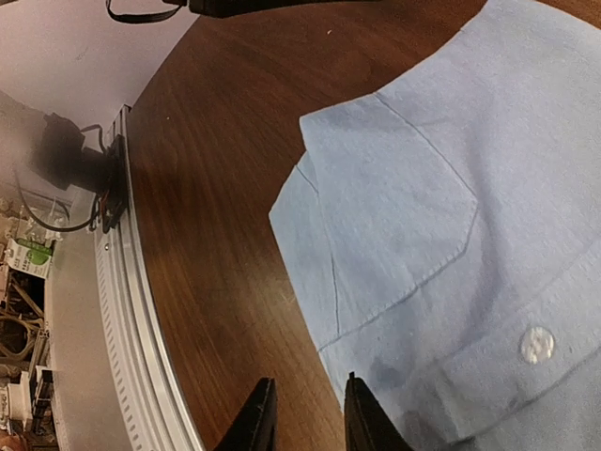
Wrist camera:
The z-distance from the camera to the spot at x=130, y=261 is 0.33 metres.
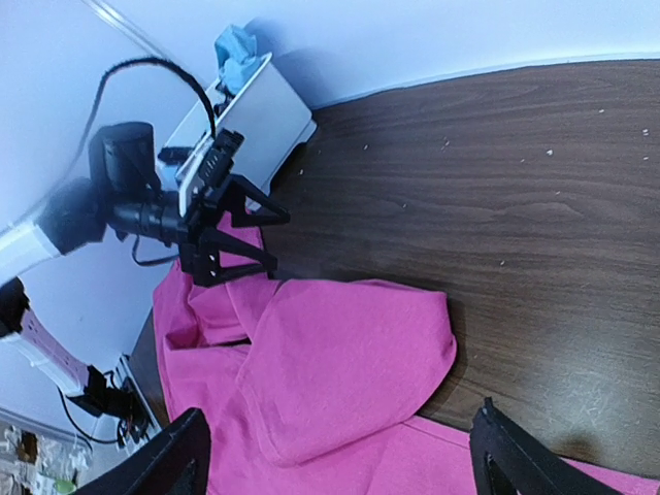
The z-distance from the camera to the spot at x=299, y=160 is 0.64 metres.
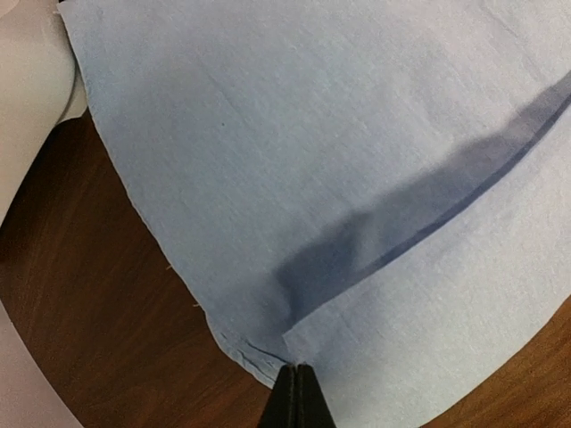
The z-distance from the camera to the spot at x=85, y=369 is 0.20 metres.
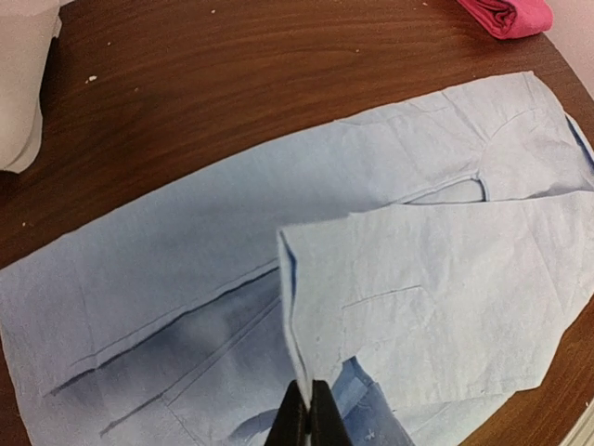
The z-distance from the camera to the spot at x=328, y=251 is 0.20 metres.
